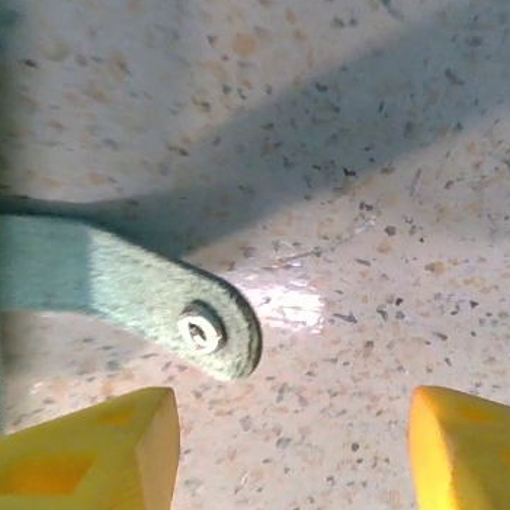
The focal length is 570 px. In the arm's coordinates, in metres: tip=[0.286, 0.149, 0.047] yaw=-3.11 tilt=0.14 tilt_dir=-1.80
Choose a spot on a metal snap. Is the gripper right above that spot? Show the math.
Metal snap: at (199, 327)
Spot straight below the gripper: (287, 310)
Gap right in the picture ≈ -0.019 m
Gap up in the picture ≈ 0.000 m
Picture right, in the arm's axes = (cos(yaw), sin(yaw)) = (cos(-3.11), sin(-3.11)) = (-1.000, -0.032)
Picture up, in the arm's axes = (-sin(yaw), cos(yaw)) = (0.032, -1.000)
Move = gap right · picture right + gap up · picture up = -0.019 · (-1.000, -0.032) + 0.000 · (0.032, -1.000) = (0.019, 0.001) m
New position = tip + move = (0.286, 0.149) + (0.019, 0.001) = (0.305, 0.150) m
Length of the move = √(0.019² + 0.001²) = 0.019 m
Lined up (within 0.02 m)? 0.019 < 0.02, so yes
